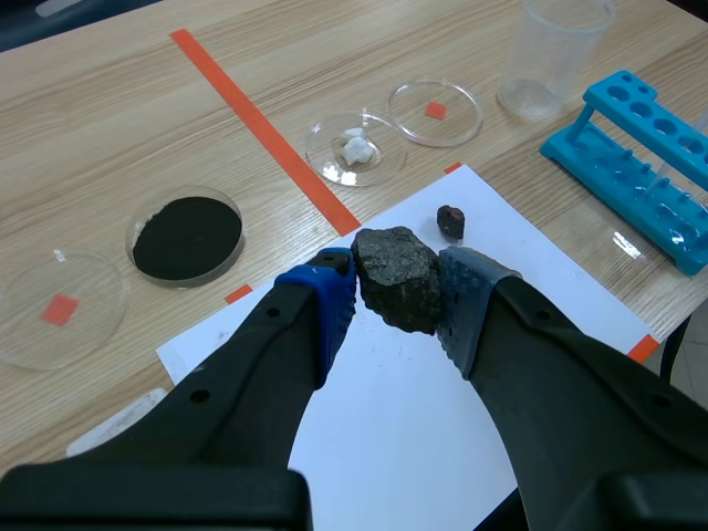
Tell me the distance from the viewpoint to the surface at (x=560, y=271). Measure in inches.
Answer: 13.2 inches
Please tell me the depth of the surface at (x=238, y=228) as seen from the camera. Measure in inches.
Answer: 13.1 inches
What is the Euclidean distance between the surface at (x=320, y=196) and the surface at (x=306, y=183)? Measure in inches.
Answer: 0.7 inches
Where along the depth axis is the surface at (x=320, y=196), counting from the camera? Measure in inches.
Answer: 14.2 inches
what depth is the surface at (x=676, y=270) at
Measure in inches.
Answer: 13.4 inches
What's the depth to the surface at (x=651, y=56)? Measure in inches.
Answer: 19.0 inches
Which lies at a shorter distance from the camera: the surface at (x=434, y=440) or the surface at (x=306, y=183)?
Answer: The surface at (x=434, y=440)
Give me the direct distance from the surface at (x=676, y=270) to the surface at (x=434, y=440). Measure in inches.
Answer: 9.5 inches
